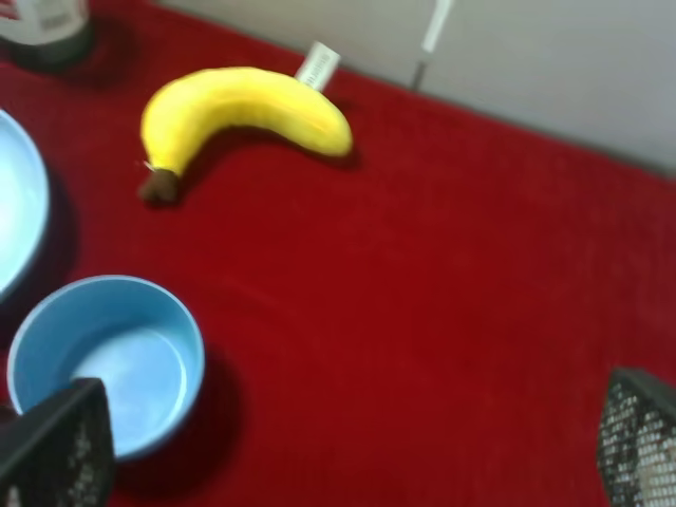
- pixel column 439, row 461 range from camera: 46 cm
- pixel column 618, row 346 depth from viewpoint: 52 cm
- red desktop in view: true
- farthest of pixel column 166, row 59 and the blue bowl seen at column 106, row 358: pixel column 166, row 59
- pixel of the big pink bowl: not in frame
